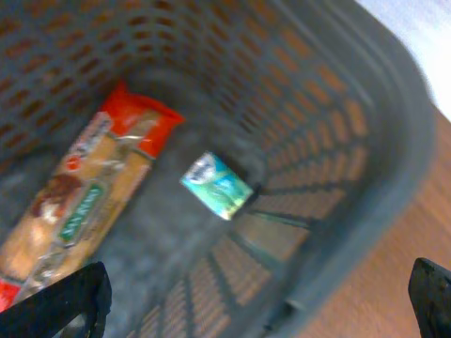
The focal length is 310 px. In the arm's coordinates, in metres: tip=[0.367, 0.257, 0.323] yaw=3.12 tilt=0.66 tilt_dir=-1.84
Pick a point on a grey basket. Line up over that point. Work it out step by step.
Grey basket: pixel (40, 50)
Where the gripper would land: (216, 237)
Gap right in the image ≈ -0.170 m
Gap up in the image ≈ 0.170 m
Image right, in the arm's axes = (cos(yaw), sin(yaw)) = (cos(3.12), sin(3.12)) = (-1.000, 0.022)
Image up, in the arm's axes = (-sin(yaw), cos(yaw)) = (-0.022, -1.000)
Move = gap right × image right + gap up × image up = -0.170 × (-1.000, 0.022) + 0.170 × (-0.022, -1.000) = (0.166, -0.174) m
New position = tip + move = (0.367, 0.257) + (0.166, -0.174) = (0.533, 0.083) m
Length of the move = √(0.166² + (-0.174)²) = 0.240 m
Already lined up (within 0.02 m)? 0.240 ≥ 0.02, so no
